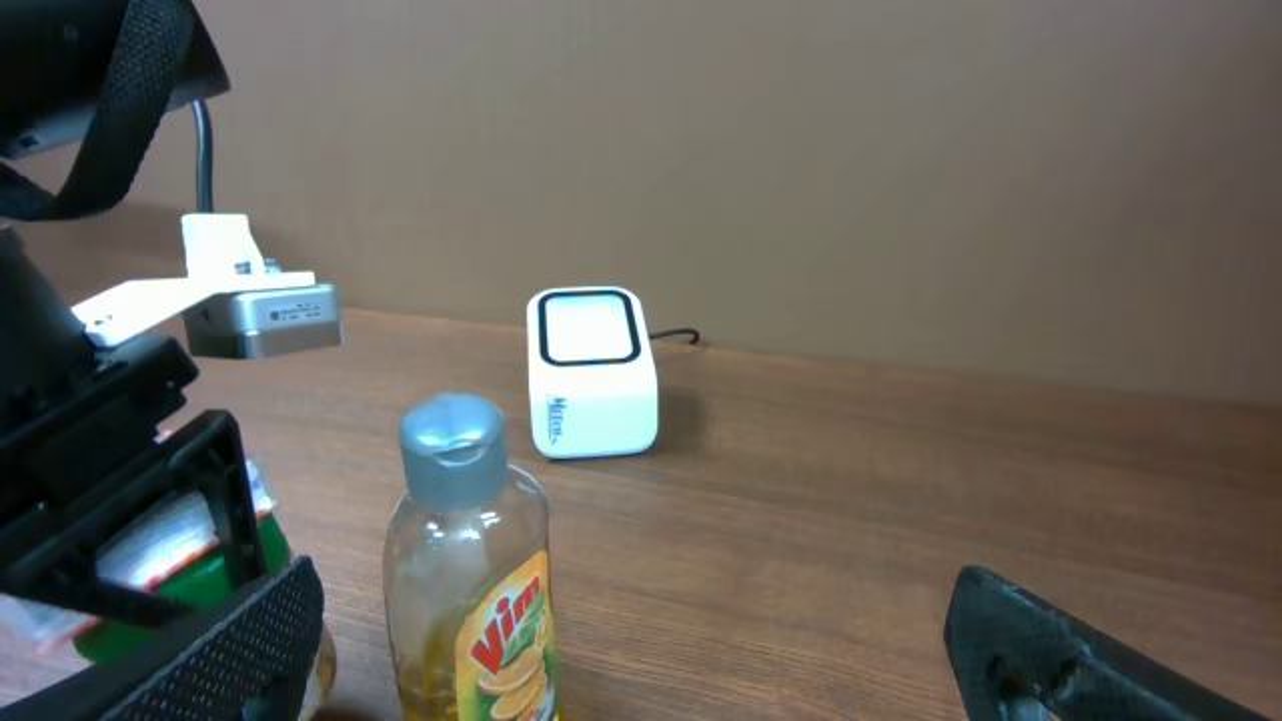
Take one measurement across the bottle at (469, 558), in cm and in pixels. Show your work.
True size: about 5.2 cm
Endpoints: (385, 564), (547, 554)
Size in the image = sqrt((547 - 385)^2 + (564 - 554)^2) = 162 px
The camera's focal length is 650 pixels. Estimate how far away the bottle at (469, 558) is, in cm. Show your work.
Depth = focal length * true size / size in the image = 650 * 5.2 / 162 = 20.9 cm
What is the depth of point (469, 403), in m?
0.199
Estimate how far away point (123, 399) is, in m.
0.180
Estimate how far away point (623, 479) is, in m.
0.444
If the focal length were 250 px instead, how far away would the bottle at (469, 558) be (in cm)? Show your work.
Depth = focal length * true size / size in the image = 250 * 5.2 / 162 = 8.0 cm
